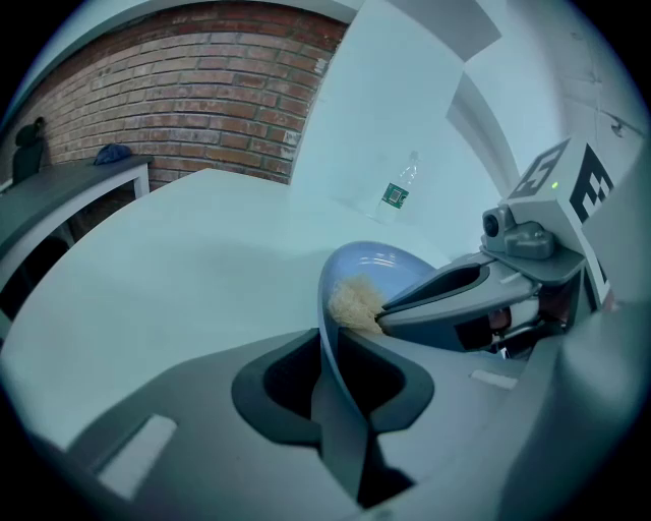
The depth of the spot at pixel [410, 273] exceeds that of the spot at pixel [229, 244] by 2.5 inches.
As far as I can tell, the spot at pixel [316, 214] is 13.1 inches from the camera.
The range from the camera to the spot at pixel [431, 204] is 20.8 inches.
In the comparison between the spot at pixel [273, 279] and the spot at pixel [265, 140], the closer to the camera is the spot at pixel [273, 279].
